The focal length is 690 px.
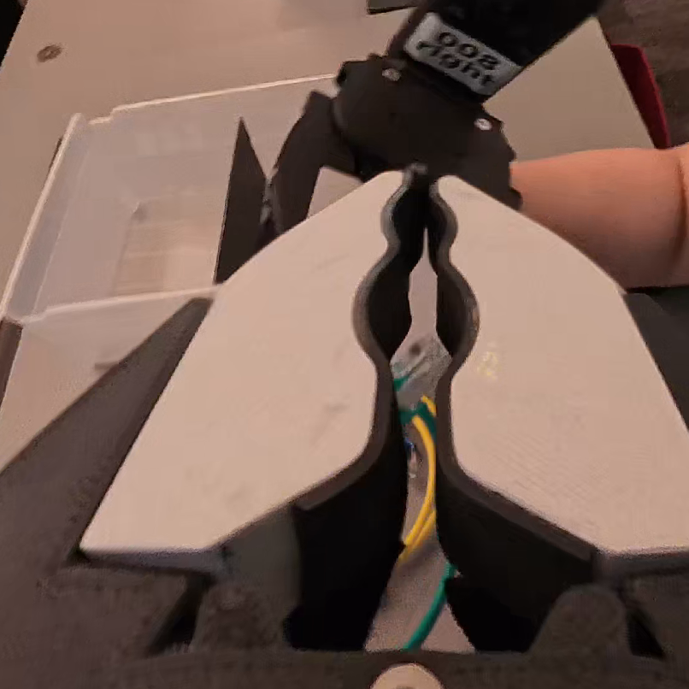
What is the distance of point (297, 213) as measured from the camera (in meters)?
0.214

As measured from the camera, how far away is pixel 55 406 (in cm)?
59.6

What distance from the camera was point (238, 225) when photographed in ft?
1.886

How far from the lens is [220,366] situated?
0.089m

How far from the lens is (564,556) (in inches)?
2.62
